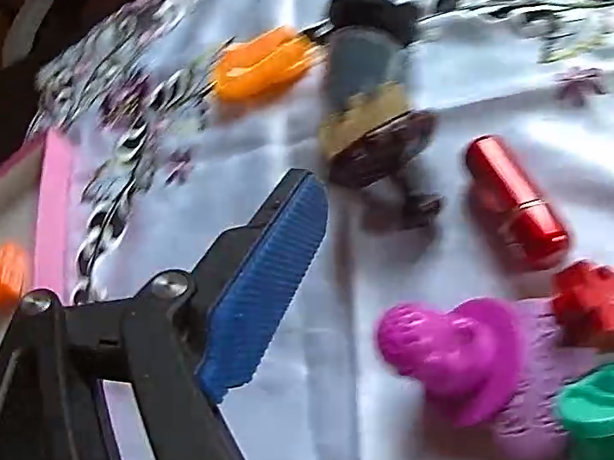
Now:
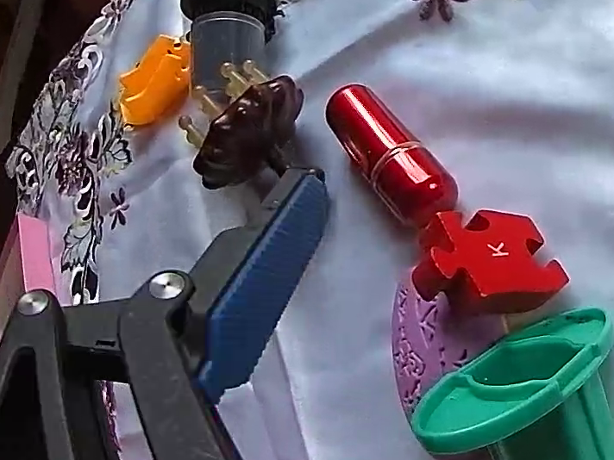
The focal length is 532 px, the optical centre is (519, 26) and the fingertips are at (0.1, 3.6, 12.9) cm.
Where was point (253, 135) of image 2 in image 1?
[394, 153]
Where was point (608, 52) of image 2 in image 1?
out of view
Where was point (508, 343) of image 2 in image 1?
[609, 371]
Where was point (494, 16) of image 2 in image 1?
out of view
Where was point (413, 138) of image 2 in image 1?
[544, 195]
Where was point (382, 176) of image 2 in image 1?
[517, 220]
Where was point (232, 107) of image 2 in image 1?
[387, 124]
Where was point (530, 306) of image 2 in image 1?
out of view
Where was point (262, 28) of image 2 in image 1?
[401, 57]
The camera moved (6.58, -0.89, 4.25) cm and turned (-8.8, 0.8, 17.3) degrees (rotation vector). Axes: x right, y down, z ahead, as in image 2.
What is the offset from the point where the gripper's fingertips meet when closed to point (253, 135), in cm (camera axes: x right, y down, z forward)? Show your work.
Same point in image 1: (394, 153)
Lens distortion: too large to triangulate
Depth: about 19.6 cm
Right of the camera: about -11.0 cm
Down from the camera: about 4.5 cm
From the fingertips = (right, down, depth) - fingertips = (-11.0, 4.5, 19.6) - (0.1, 3.6, 12.9) = (-11.1, 0.9, 6.7) cm
Would closing now pinch that exact spot? no
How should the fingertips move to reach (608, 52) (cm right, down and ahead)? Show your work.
Same point in image 1: out of view, so can't triangulate
Depth: about 20.1 cm
Right of the camera = (x - centre x) * depth / focal length = (608 - 519) * 20.1 / 532 = 3.4 cm
Down from the camera = (y - centre y) * depth / focal length = (52 - 26) * 20.1 / 532 = 1.0 cm
From the fingertips = (right, down, depth) - fingertips = (3.4, 1.0, 20.1) - (0.1, 3.6, 12.9) = (3.3, -2.6, 7.2) cm
Would closing now pinch that exact spot? no
